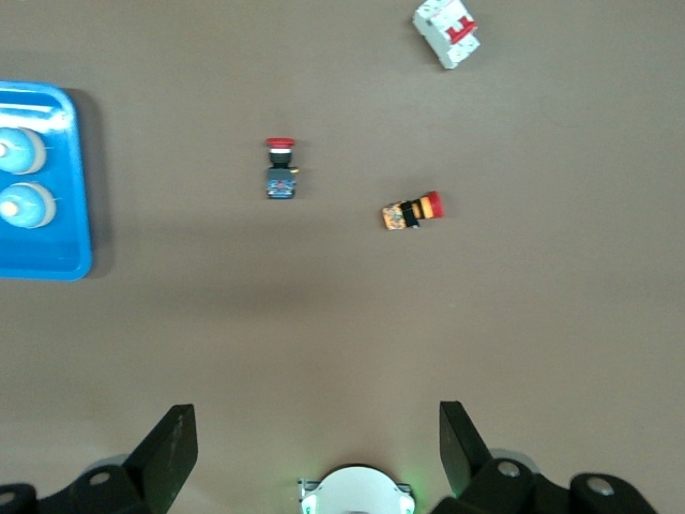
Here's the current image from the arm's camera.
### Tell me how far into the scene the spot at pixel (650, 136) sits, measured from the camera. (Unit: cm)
Roughly 54.7 cm from the viewpoint.

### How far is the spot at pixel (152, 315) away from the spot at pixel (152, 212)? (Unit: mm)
Roughly 159 mm in a straight line.

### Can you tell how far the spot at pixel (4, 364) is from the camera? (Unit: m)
Its depth is about 0.658 m.

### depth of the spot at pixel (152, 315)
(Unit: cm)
Looks like 62.9 cm.

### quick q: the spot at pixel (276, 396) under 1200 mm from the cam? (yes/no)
yes

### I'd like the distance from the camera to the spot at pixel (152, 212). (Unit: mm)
It's about 588 mm away.

